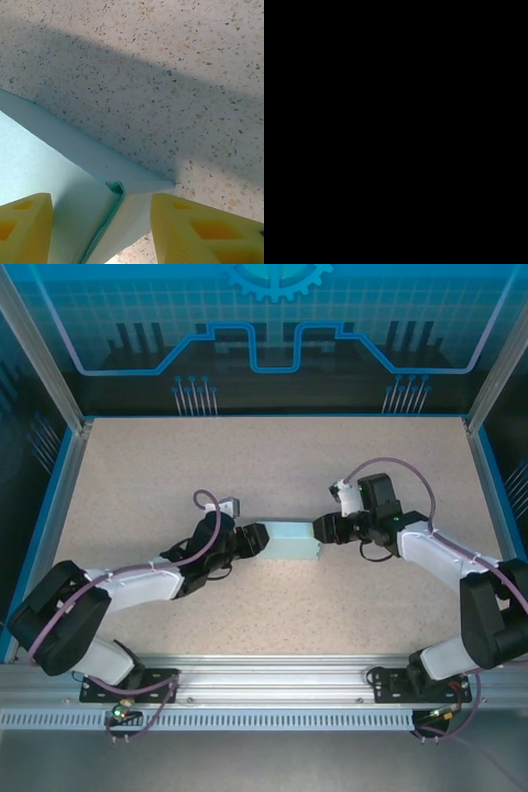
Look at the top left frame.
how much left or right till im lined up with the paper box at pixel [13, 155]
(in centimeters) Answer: The lateral move that lines the hand up with the paper box at pixel [13, 155] is 3.8 cm left.
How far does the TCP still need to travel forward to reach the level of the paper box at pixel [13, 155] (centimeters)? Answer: The axial distance from the jaws to the paper box at pixel [13, 155] is 2.2 cm.
